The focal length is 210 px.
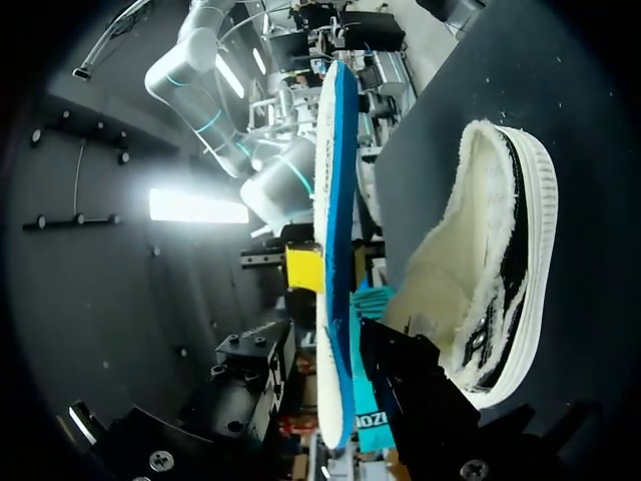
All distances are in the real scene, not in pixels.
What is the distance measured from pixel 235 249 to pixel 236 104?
328.5 cm

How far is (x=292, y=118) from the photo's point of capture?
154.9 centimetres

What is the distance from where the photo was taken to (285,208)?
0.346 m

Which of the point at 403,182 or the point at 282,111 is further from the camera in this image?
the point at 282,111

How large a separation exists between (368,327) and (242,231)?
4786mm

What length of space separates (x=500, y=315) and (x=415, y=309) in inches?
2.82

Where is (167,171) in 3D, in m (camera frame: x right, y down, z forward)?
(-2.142, -1.008, 2.125)

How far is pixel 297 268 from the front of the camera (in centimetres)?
12.1

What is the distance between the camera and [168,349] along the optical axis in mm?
1993

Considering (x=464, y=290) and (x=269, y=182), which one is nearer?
(x=464, y=290)

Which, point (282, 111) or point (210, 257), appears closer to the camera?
point (282, 111)

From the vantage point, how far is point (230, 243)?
3.980 meters

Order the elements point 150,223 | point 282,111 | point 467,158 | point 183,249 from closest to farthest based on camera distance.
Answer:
point 467,158 < point 282,111 < point 150,223 < point 183,249

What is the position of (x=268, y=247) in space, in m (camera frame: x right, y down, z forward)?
(-0.054, 0.000, 0.194)

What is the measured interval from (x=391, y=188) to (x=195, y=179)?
3.306 meters

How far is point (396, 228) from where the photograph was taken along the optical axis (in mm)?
518

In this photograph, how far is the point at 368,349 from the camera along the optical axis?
84mm

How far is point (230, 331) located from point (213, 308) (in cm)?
70.1

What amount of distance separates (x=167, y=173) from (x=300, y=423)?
376.1cm

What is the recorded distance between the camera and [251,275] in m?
4.779

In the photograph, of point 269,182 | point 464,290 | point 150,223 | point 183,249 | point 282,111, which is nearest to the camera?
point 464,290

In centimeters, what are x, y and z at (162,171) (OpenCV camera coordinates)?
(-214.8, -98.0, 202.6)

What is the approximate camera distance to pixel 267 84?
4545mm
